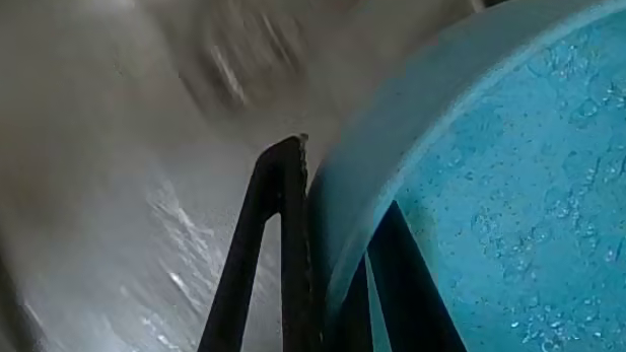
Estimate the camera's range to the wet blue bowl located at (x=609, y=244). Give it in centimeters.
About 16.4 cm

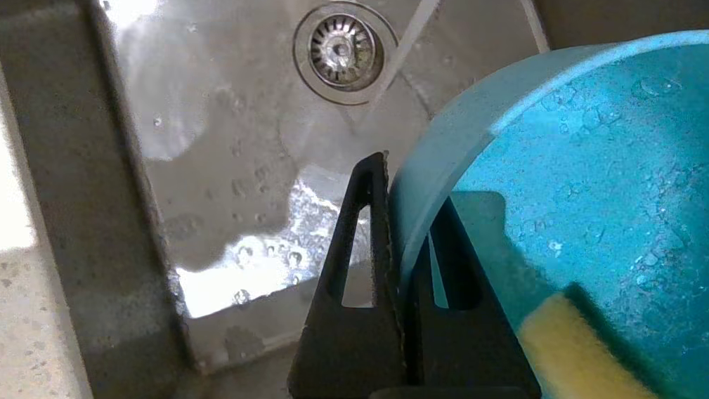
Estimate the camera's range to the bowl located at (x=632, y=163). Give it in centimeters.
About 14.9 cm

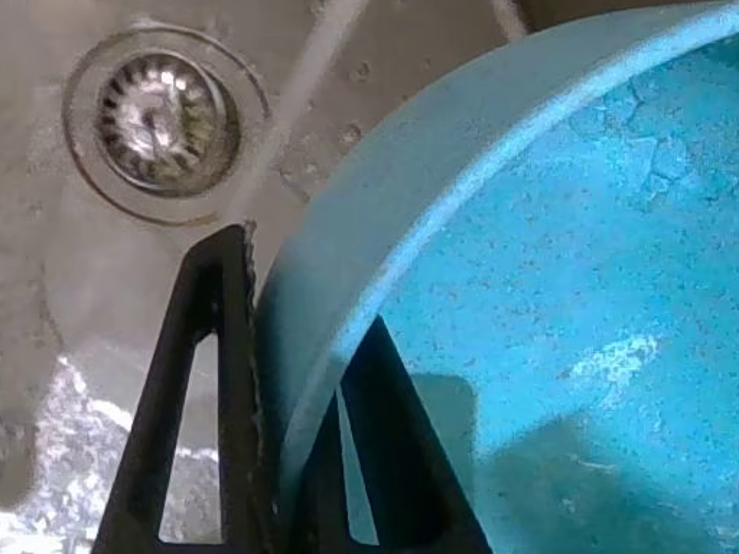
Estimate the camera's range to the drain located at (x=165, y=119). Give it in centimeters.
About 50.6 cm

